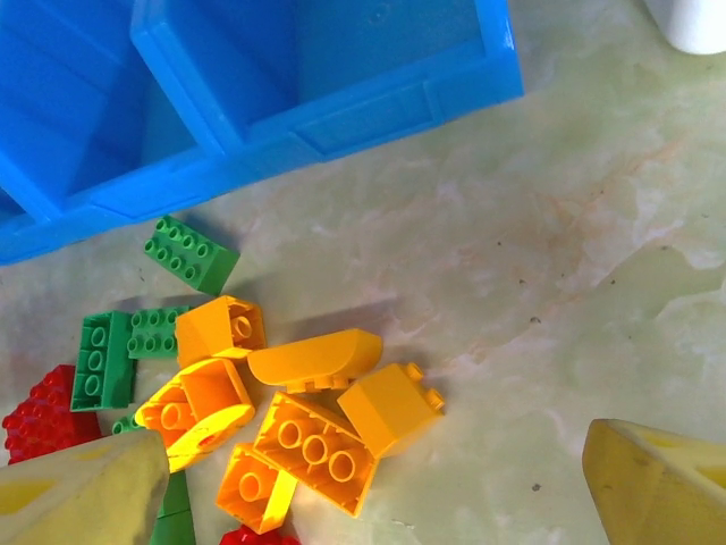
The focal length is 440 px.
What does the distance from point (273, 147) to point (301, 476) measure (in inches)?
6.59

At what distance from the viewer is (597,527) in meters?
0.174

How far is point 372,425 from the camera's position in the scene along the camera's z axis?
19.1 cm

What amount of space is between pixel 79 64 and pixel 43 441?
10.64 inches

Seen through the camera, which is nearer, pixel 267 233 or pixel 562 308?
pixel 562 308

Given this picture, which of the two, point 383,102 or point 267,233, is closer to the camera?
point 383,102

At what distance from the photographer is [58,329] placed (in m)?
0.352

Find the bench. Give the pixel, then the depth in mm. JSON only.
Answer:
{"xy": [567, 227], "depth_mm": 209}

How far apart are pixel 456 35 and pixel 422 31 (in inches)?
0.94

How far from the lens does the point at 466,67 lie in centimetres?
19.1

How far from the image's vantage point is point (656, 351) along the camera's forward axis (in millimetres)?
181

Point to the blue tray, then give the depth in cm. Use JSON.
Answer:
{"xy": [284, 125], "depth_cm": 22.8}

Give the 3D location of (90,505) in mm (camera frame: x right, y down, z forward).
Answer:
(-44, 37, 70)

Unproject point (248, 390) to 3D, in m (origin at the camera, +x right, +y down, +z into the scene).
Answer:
(-0.069, 0.068, 0.258)

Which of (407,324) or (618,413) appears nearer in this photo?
(618,413)

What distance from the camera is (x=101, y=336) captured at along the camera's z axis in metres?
0.303

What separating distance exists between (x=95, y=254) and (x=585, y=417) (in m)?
0.366

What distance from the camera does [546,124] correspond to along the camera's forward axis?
22.7 centimetres

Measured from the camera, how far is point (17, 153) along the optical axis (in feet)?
0.897
